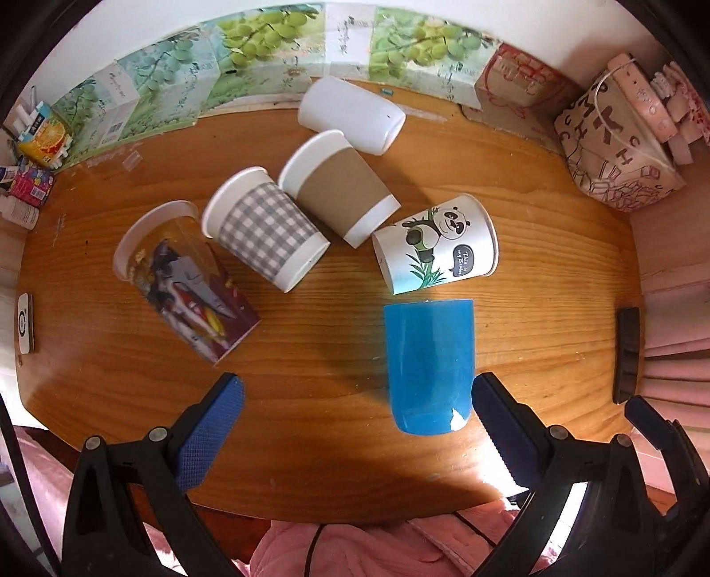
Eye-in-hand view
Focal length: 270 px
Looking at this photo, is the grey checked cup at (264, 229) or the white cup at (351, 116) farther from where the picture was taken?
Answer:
the white cup
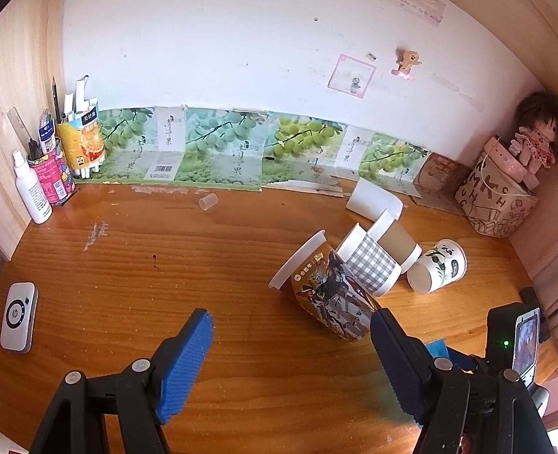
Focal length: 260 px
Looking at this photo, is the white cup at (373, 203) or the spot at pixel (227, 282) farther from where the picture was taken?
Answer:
the white cup at (373, 203)
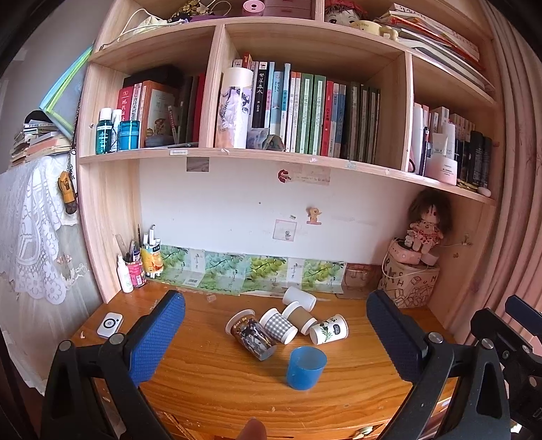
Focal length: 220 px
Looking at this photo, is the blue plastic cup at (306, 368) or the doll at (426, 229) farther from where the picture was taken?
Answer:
the doll
